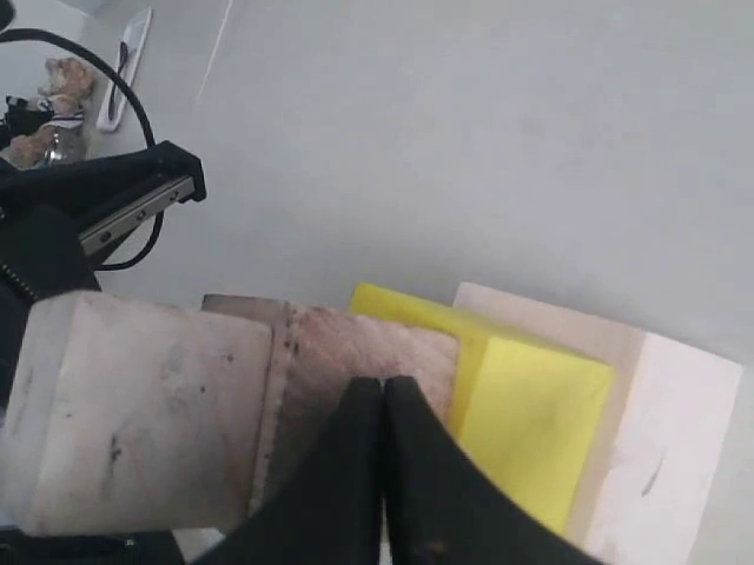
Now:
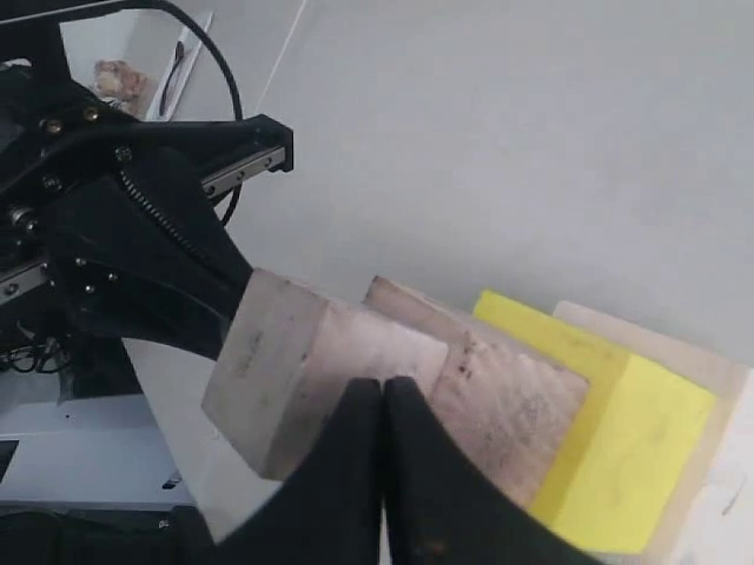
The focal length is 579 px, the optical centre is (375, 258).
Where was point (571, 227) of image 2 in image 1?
[496, 198]
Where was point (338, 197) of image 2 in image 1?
[277, 191]
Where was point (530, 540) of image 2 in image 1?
on the gripper
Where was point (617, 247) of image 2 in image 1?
[541, 215]
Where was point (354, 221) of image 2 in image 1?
[293, 215]
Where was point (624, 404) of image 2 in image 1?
[495, 394]
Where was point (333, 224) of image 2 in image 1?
[274, 220]
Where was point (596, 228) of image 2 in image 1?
[520, 197]
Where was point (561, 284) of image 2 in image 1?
[490, 259]
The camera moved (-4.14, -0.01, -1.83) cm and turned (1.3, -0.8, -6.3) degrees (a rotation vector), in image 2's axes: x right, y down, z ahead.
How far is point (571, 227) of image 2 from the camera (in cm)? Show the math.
Match in image 1: (496, 198)
Lens distortion: small
Without the rotation = (496, 198) rotated by (-1.3, 0.8, 6.3) degrees = (509, 225)
Parallax in x = 509 - 571 = -62 px
Pixels from centre = 509 - 375 = 134 px
Depth = (focal length * move right - pixels from centre * move ahead) / parallax = (579 * (-4.14) - 134 * (-1.83)) / (-62) = (-2397.06 - (-245.22)) / (-62) = -2151.84 / (-62) = 34.7 cm
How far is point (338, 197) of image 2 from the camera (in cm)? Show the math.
Match in image 1: (277, 191)
Lens distortion: small
Without the rotation = (277, 191) rotated by (-1.3, 0.8, 6.3) degrees = (293, 195)
Parallax in x = 293 - 338 = -45 px
Pixels from centre = 293 - 375 = -82 px
Depth = (focal length * move right - pixels from centre * move ahead) / parallax = (579 * (-4.14) - (-82) * (-1.83)) / (-45) = (-2397.06 - 150.06) / (-45) = -2547.12 / (-45) = 56.6 cm
